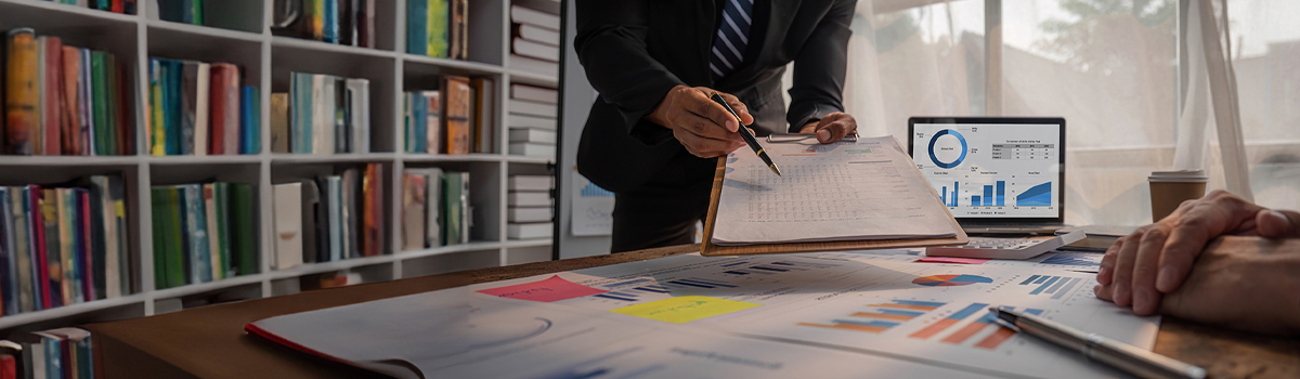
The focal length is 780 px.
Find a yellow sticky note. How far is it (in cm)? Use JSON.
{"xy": [684, 308], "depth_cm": 52.4}
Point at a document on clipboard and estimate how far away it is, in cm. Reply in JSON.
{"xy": [826, 198], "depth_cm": 73.2}
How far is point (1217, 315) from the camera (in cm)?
47.9
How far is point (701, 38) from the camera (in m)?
1.097
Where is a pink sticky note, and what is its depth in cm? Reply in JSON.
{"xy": [544, 291], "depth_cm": 59.8}
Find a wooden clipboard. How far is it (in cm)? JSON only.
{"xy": [808, 246], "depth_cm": 65.6}
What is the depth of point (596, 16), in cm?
104.9
